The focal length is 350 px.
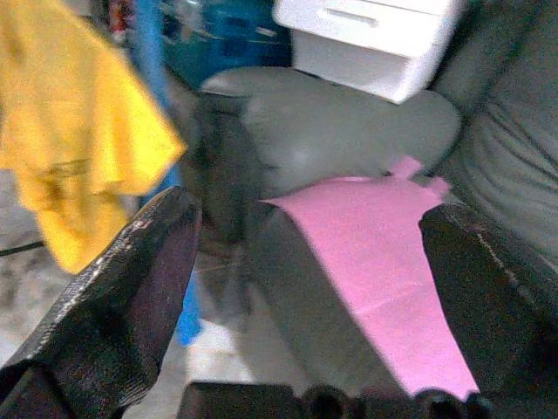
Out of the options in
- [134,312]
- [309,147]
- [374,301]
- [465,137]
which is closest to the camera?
[134,312]

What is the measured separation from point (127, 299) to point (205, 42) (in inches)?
36.15

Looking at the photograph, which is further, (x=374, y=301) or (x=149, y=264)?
(x=374, y=301)

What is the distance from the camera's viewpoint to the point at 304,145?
66.1 centimetres

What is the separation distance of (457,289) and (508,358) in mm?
20

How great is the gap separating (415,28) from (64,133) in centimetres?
63.2

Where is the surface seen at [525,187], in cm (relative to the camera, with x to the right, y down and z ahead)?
(49.9, -3.8, 71.9)

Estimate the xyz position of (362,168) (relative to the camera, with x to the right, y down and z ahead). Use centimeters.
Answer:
(17.4, -8.0, 74.7)

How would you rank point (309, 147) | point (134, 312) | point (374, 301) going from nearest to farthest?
point (134, 312) < point (374, 301) < point (309, 147)

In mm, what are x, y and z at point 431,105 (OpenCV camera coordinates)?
(364, -242, 850)

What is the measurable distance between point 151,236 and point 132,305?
1.5 cm

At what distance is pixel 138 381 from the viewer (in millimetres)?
71

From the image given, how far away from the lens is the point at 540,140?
70.9 cm

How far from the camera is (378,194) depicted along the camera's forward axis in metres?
0.704

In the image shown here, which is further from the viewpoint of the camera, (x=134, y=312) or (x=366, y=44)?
(x=366, y=44)

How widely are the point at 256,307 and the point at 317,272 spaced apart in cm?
43.9

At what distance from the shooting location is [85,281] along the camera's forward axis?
2.47 inches

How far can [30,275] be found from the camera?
0.921 metres

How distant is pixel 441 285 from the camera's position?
95mm

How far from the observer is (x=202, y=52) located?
0.890 metres

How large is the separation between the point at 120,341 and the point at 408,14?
76.9cm

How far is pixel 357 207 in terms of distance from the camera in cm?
64.8

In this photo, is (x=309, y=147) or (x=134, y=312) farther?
(x=309, y=147)
